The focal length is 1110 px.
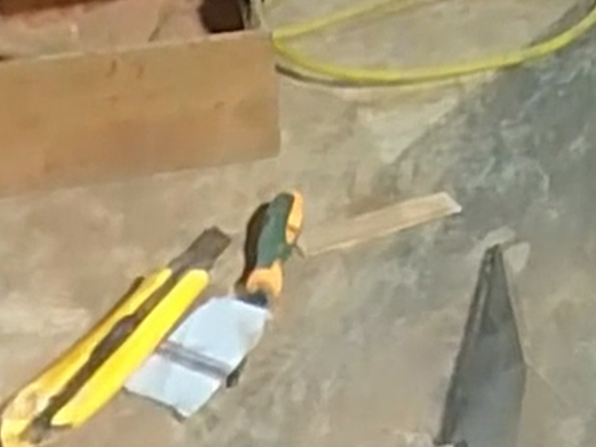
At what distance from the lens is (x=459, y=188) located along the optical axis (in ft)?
2.182

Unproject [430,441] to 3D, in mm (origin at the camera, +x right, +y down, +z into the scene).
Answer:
(60, 100, 505)

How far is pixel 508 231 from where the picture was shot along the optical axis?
63.0cm

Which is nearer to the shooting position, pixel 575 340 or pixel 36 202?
pixel 575 340

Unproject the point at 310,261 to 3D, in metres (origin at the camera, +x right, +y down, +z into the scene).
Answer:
(0.007, 0.021, 0.616)

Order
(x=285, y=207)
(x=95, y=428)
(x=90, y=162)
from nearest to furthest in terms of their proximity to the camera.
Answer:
(x=95, y=428) < (x=285, y=207) < (x=90, y=162)

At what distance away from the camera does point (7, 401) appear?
1.748ft

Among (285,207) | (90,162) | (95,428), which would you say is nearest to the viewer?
(95,428)

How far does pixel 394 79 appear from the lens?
77.2cm

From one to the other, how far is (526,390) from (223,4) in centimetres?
40.0

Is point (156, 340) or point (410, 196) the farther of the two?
point (410, 196)

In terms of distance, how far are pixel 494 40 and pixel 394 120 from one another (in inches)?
5.40

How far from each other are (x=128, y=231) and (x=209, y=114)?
8.8 cm

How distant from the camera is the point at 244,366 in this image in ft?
1.791

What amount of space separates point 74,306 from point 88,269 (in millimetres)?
32

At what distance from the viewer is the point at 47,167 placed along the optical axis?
26.95 inches

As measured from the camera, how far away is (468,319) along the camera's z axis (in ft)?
1.862

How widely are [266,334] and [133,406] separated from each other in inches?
2.92

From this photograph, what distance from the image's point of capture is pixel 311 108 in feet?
2.479

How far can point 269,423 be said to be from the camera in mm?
522

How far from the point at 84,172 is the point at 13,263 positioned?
3.30 inches

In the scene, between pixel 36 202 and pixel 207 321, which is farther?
pixel 36 202

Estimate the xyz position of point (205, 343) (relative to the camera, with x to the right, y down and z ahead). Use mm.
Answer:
(-45, 59, 555)
